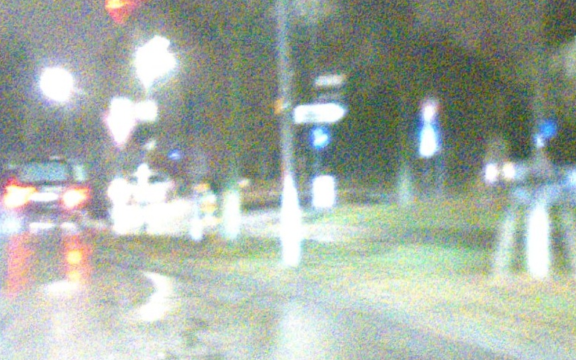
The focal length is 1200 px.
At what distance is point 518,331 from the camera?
10388mm

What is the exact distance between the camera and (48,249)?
32.5 m

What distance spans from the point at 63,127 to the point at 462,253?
11.4 metres

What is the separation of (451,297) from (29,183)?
21.2 metres

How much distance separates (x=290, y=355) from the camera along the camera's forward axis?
10.1m

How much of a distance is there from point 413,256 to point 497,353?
30.5 ft

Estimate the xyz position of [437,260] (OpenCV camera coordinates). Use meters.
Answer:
(2.25, 1.16, 18.13)

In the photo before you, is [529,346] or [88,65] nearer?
[529,346]

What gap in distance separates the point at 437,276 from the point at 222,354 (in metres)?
5.62

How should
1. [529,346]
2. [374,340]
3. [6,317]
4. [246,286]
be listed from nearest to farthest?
[529,346]
[374,340]
[6,317]
[246,286]

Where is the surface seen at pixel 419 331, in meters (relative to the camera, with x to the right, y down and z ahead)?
(1.26, 1.38, 11.53)

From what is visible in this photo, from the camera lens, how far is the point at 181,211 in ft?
90.9

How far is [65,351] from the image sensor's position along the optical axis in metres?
10.6

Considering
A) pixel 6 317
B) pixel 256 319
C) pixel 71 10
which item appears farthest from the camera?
pixel 71 10

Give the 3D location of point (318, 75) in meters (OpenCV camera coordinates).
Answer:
(0.93, -3.02, 36.39)

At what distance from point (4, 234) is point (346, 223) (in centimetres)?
921

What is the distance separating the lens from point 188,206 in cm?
2775

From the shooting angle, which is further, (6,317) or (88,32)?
(88,32)

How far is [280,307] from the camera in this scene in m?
13.9

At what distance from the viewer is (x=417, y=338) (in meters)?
10.9

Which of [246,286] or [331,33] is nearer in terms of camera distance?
[246,286]

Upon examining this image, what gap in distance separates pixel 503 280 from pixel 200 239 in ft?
43.1

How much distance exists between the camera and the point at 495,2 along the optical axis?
1443cm
